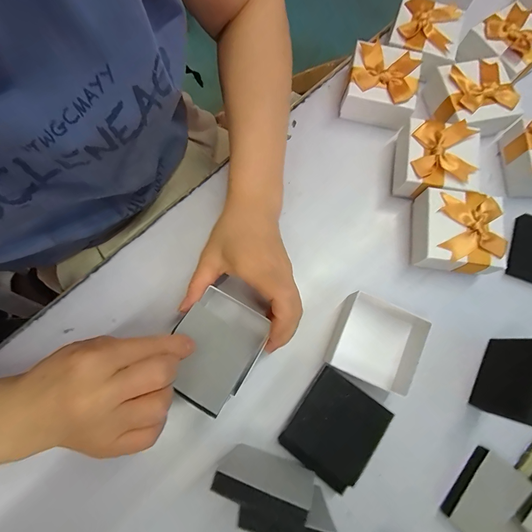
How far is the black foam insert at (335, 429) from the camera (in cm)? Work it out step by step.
Endpoints: (364, 391), (307, 468)
Actual size ≈ 7.9 cm
Size in pixels = sqrt((364 - 307)^2 + (468 - 391)^2) = 96 px
Focal length ≈ 310 px
Distance = focal length * actual size / size in pixels = 310 * 7.9 / 96 = 25.5 cm
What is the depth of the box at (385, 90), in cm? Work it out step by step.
Endpoints: (392, 47), (372, 125)
Actual size ≈ 8.6 cm
Size in pixels = sqrt((392 - 372)^2 + (125 - 47)^2) = 81 px
Distance = focal length * actual size / size in pixels = 310 * 8.6 / 81 = 32.9 cm
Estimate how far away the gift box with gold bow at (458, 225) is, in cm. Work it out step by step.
Endpoints: (410, 241), (507, 241)
Actual size ≈ 9.3 cm
Size in pixels = 507 - 410 = 97 px
Distance = focal length * actual size / size in pixels = 310 * 9.3 / 97 = 29.7 cm
